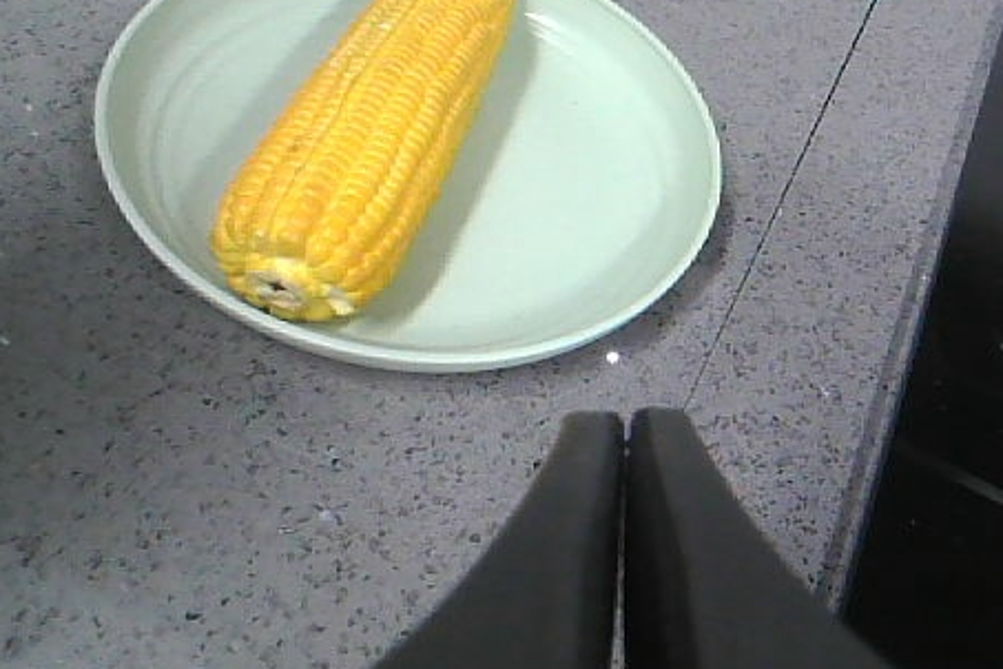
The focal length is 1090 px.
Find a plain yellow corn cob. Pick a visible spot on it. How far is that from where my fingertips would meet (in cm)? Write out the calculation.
Where the fingertips would meet: at (630, 494), depth ≈ 12.0 cm
Plain yellow corn cob: at (324, 209), depth ≈ 29.6 cm
Ahead = object depth - fingertip depth = 29.6 - 12.0 = 17.6 cm
Right of the fingertips ≈ -8.2 cm
Down from the fingertips ≈ -3.4 cm
Straight-line distance = sqrt(ahead^2 + right^2 + down^2) = sqrt(17.6^2 + (-8.2)^2 + (-3.4)^2) = 19.7 cm
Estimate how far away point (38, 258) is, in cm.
29.9
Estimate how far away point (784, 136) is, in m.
0.42
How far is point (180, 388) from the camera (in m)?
0.28
